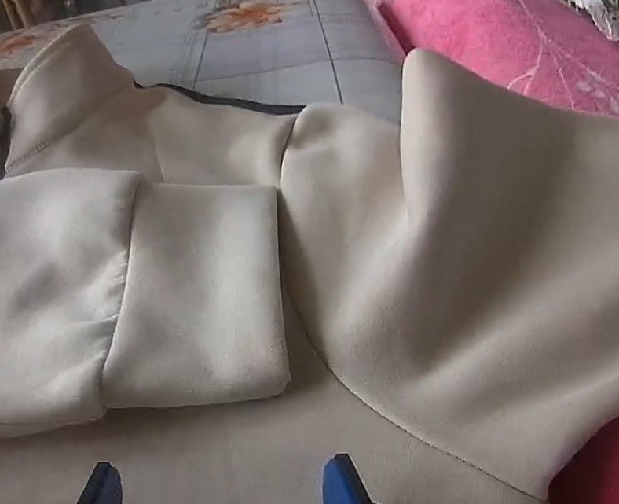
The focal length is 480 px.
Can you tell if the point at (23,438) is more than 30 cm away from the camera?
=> No.
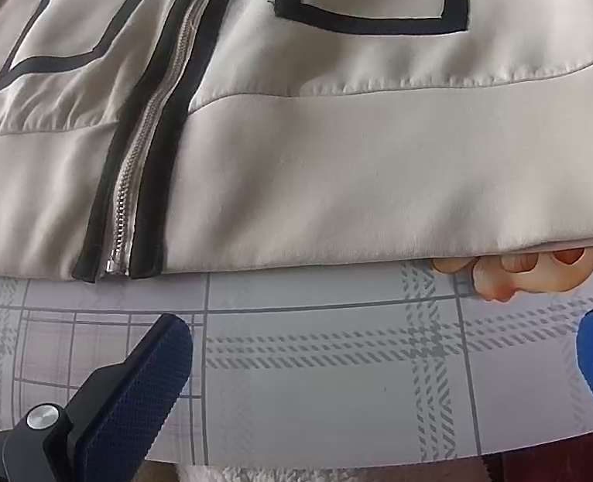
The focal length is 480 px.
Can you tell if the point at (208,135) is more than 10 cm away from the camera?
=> Yes.
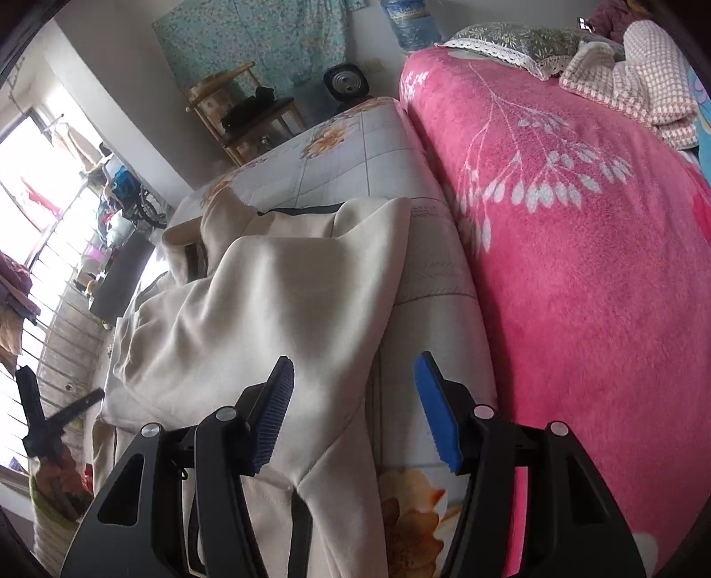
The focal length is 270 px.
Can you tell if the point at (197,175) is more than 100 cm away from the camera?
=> Yes.
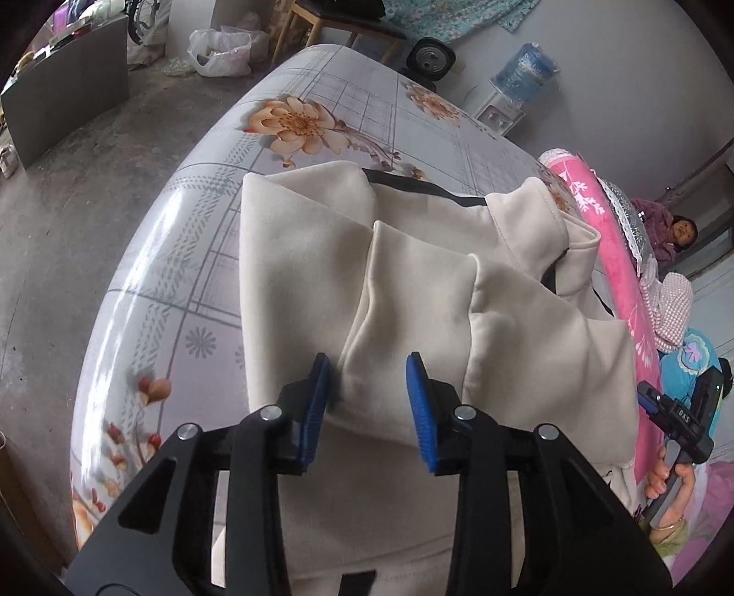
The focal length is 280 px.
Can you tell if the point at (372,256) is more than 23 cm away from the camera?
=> No.
